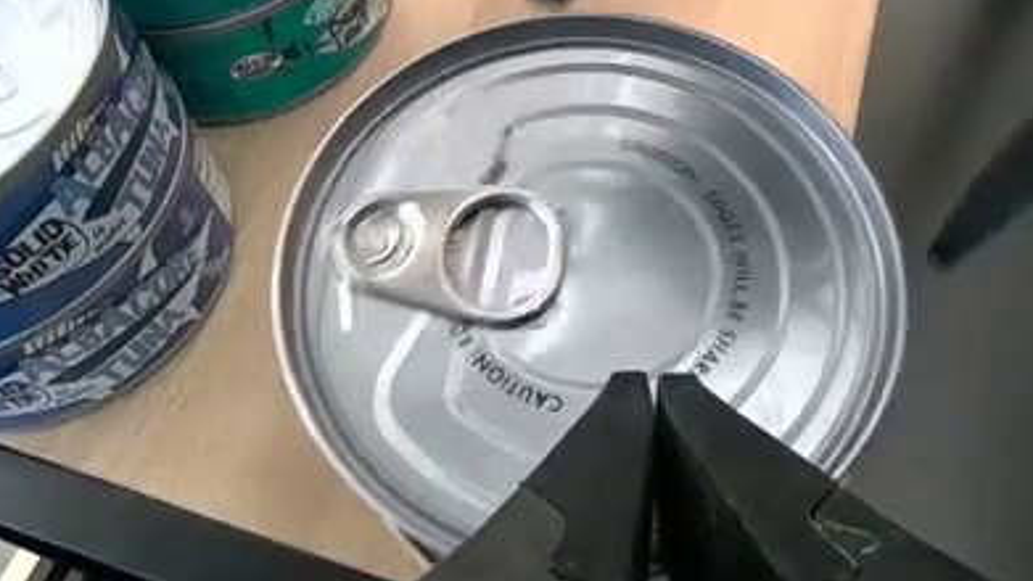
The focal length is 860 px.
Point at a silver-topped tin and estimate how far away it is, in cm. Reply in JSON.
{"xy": [722, 281], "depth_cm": 11.9}
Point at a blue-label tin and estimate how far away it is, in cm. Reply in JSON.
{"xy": [30, 384], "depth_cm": 16.3}
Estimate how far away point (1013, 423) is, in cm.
32.5
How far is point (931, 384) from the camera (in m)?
0.334
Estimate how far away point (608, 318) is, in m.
0.116
